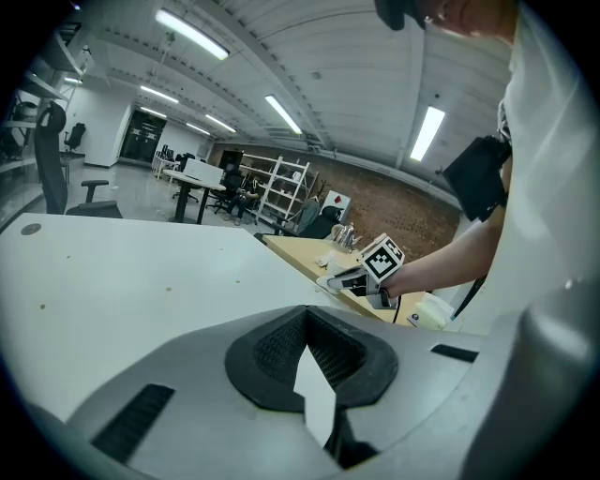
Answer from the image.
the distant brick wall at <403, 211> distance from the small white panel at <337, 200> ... 1.66m
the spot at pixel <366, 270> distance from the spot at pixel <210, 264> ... 0.36m
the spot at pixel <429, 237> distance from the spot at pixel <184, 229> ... 4.06m
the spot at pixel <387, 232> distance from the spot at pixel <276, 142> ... 4.47m
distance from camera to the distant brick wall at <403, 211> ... 2.95m
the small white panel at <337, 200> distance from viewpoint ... 3.10m
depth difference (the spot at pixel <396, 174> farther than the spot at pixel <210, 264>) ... 2.49m
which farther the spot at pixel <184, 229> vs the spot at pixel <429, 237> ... the spot at pixel <429, 237>
